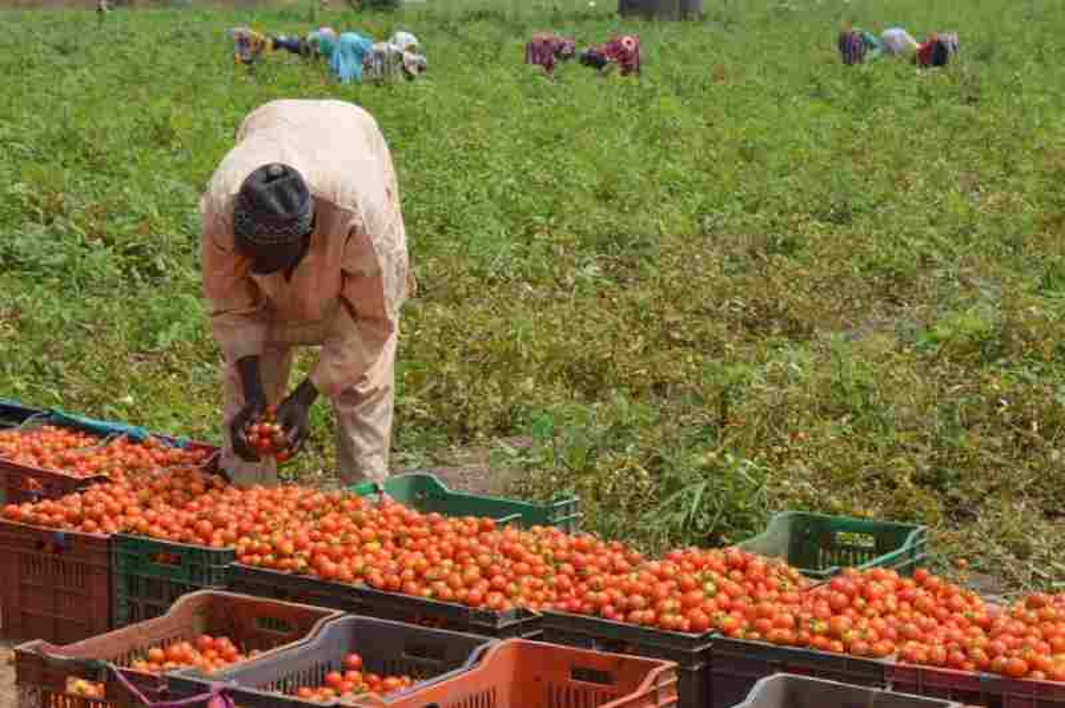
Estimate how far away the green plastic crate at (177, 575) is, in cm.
539.5
